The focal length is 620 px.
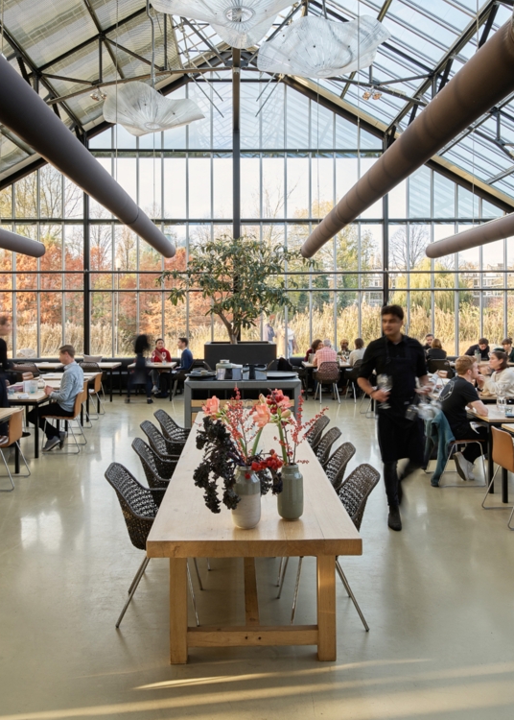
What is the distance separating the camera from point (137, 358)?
1265 cm

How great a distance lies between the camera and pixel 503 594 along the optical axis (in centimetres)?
384

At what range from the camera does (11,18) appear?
10275 mm

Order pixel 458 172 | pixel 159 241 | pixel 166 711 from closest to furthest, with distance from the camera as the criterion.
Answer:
pixel 166 711
pixel 159 241
pixel 458 172

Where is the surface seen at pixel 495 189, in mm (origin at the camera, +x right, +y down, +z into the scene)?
(6123, -4378, 15931)

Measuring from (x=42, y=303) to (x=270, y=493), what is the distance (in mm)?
13941

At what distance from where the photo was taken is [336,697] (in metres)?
2.78

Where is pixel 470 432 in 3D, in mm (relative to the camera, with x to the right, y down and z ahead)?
(2206, 748, 6445)

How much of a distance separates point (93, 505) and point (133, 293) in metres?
11.0

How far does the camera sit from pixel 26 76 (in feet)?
40.0

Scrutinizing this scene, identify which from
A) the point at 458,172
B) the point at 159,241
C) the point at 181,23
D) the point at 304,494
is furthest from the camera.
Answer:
the point at 458,172

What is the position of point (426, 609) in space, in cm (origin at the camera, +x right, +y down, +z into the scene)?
(99, 145, 365)

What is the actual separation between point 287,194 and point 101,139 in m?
5.18

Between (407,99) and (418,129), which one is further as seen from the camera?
(407,99)

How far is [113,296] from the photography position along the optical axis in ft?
53.2

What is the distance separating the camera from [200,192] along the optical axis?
16.3 metres

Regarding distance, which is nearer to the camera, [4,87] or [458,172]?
[4,87]

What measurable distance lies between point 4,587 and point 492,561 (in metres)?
3.31

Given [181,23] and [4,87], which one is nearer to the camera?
[4,87]

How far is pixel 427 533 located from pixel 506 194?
1320 cm

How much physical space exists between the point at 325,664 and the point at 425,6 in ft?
37.5

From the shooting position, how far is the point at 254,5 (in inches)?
176

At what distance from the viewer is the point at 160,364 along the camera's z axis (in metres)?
13.2
